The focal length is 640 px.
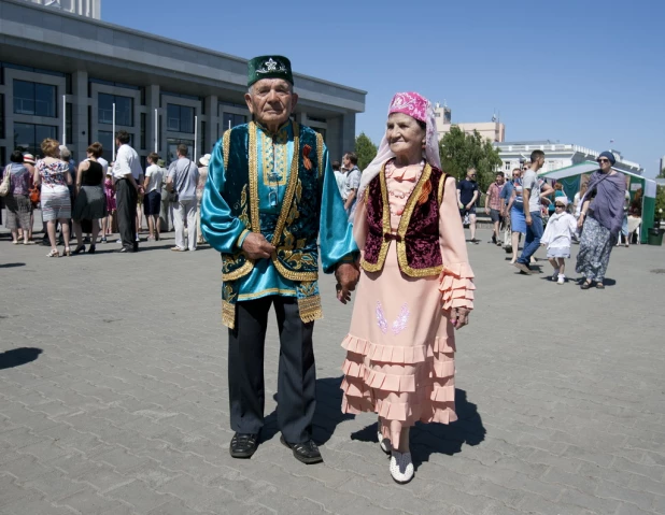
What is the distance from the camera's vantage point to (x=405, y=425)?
3416 millimetres

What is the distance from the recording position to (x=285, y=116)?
11.6 feet

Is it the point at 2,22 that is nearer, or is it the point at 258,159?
the point at 258,159

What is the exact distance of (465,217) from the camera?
18.6 m

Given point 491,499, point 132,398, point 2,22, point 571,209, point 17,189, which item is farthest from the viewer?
point 2,22

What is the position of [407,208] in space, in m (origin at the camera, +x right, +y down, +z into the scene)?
(0.41, -0.27, 3.48)

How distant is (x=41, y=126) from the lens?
1292 inches

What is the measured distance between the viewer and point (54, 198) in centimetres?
1127

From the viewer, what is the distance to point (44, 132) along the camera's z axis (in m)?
33.0

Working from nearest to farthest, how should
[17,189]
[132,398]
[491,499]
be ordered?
[491,499] → [132,398] → [17,189]

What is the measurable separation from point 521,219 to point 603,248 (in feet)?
8.13

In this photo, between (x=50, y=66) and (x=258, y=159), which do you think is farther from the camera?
(x=50, y=66)

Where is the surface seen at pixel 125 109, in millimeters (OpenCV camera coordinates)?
(-11729, -8409, 36375)

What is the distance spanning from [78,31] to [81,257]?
937 inches

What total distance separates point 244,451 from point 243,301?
83cm

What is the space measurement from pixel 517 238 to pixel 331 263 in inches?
376

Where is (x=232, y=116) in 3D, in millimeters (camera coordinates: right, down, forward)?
(-6668, -9443, 43031)

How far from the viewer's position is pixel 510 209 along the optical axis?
42.0 ft

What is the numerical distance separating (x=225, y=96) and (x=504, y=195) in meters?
29.8

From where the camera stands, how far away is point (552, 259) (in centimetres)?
1082

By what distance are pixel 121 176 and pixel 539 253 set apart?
32.4 ft

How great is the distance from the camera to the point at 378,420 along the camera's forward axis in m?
3.91

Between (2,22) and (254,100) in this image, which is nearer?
(254,100)
